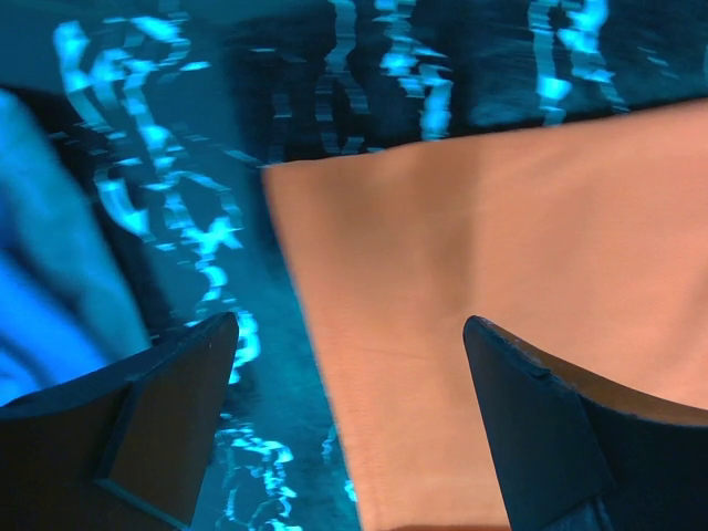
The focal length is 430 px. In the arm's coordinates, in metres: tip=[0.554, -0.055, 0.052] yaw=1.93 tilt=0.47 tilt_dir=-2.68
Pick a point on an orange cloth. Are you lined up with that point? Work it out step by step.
Orange cloth: at (564, 235)
Where the gripper would land: (355, 282)
Gap right in the image: about 0.081 m
Gap up in the image: about 0.024 m
Image right, in the arm's axes = (cos(yaw), sin(yaw)) = (cos(1.93), sin(1.93)) = (-0.352, 0.936)
Image up, in the arm's axes = (-sin(yaw), cos(yaw)) = (-0.936, -0.352)
Move = gap right * image right + gap up * image up = 0.081 * (-0.352, 0.936) + 0.024 * (-0.936, -0.352) = (-0.051, 0.067) m
Target = tip + move = (0.554, -0.055) + (-0.051, 0.067) = (0.503, 0.012) m
Distance to move = sqrt((-0.051)^2 + 0.067^2) = 0.084 m
Lined up (within 0.02 m)? 0.084 >= 0.02, so no
